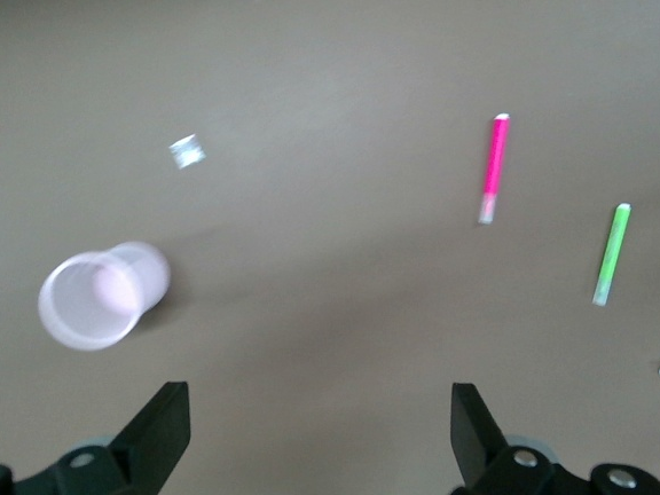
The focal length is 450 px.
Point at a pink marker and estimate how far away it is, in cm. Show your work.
Position in the image: (502, 122)
Endpoints: (486, 224), (503, 113)
Apparent span = √((503 − 486)² + (224 − 113)²) = 112 px
Real span ≈ 13.5 cm
Depth = focal length × real span / apparent span = 450 × 13.5 / 112 = 54.2 cm
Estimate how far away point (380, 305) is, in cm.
54.7
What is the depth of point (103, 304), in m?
0.503
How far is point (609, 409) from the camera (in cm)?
59.2
